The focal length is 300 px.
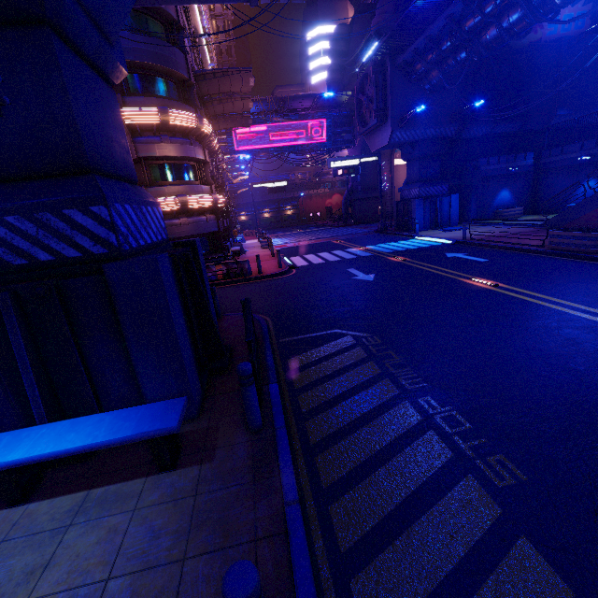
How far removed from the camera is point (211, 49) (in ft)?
82.6

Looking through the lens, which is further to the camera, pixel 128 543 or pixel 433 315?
pixel 433 315

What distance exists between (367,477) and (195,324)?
4.24 meters

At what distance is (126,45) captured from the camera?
15.8 metres

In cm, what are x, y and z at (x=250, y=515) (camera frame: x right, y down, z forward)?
(-52, 236, 326)

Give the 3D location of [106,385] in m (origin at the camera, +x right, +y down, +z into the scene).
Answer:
(-3.06, 1.37, 4.73)

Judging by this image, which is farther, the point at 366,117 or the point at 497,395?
the point at 366,117

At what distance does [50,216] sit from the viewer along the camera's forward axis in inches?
170

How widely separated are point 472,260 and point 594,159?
17.5 m

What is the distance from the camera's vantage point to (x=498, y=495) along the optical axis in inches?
131

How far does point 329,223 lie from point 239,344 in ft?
155

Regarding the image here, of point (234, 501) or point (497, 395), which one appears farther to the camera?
point (497, 395)

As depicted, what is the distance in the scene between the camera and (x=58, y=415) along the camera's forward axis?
451cm

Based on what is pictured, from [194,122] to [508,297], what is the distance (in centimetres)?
1901

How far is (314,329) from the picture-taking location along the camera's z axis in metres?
8.48

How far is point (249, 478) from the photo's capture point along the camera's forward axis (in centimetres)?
371

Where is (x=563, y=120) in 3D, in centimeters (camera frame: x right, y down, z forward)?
(2255, -1523, 2545)

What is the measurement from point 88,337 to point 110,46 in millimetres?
5440

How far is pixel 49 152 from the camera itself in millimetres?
4453

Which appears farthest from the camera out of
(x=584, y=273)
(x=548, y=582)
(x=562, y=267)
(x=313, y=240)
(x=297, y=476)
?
(x=313, y=240)

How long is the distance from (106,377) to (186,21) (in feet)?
81.8

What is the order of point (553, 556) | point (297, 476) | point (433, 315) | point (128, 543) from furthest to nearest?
point (433, 315)
point (297, 476)
point (128, 543)
point (553, 556)

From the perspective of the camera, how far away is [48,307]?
4.21 metres
